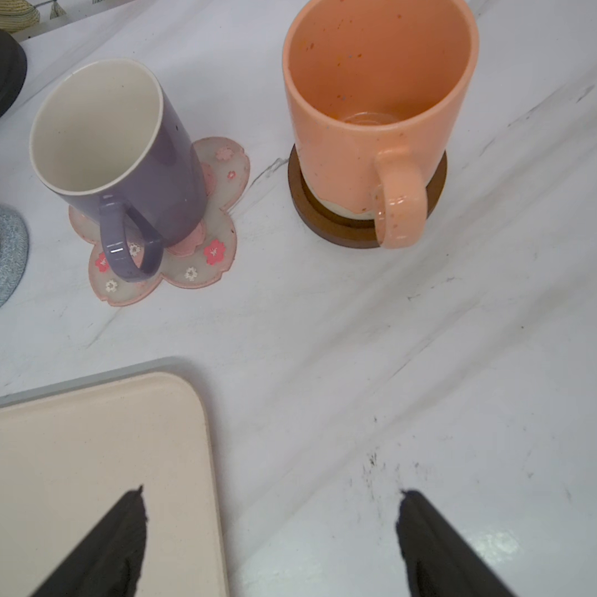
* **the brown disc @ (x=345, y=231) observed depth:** 253 mm.
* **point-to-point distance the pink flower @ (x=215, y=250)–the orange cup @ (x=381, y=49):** 159 mm.
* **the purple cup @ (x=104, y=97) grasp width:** 77 mm.
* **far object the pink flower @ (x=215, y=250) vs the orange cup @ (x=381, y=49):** The pink flower.
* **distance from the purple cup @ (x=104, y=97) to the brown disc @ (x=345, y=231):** 177 mm.
